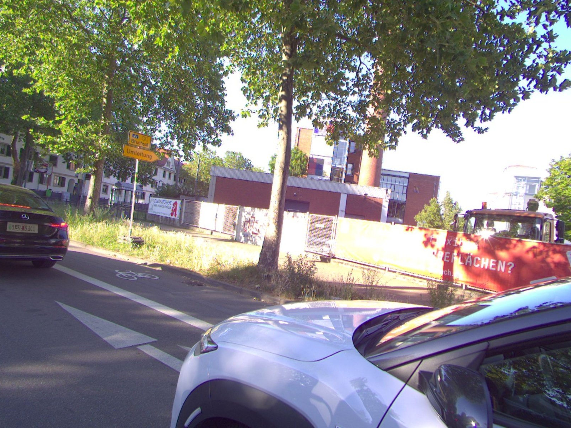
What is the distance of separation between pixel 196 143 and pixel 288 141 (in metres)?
14.5

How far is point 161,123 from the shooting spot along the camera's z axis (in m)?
19.3

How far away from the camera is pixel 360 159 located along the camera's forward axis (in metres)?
55.7

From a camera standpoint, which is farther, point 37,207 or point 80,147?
point 80,147

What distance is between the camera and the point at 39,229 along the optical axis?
5954mm

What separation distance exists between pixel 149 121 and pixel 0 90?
1723cm

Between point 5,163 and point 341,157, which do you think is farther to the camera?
point 341,157

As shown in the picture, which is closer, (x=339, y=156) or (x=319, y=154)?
(x=319, y=154)

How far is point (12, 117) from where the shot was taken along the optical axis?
92.0ft

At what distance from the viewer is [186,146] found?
1924 cm

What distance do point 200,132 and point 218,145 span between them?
2558 millimetres

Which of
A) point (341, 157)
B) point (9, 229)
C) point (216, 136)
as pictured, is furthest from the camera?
point (341, 157)

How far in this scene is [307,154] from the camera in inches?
2493

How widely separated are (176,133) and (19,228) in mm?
16256

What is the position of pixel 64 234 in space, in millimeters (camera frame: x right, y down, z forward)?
(-3825, 340, 6232)

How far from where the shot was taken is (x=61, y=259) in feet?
20.5

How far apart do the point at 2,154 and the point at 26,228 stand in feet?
185

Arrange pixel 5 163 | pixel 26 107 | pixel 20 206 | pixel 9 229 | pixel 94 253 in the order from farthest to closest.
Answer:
1. pixel 5 163
2. pixel 26 107
3. pixel 94 253
4. pixel 20 206
5. pixel 9 229

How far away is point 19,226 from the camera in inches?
227

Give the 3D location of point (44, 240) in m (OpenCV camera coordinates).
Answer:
(-3.98, 0.42, 5.95)

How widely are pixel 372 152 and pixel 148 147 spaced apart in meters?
6.95

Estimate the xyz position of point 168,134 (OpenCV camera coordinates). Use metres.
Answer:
(-6.89, -4.54, 21.29)

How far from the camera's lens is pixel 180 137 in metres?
21.2
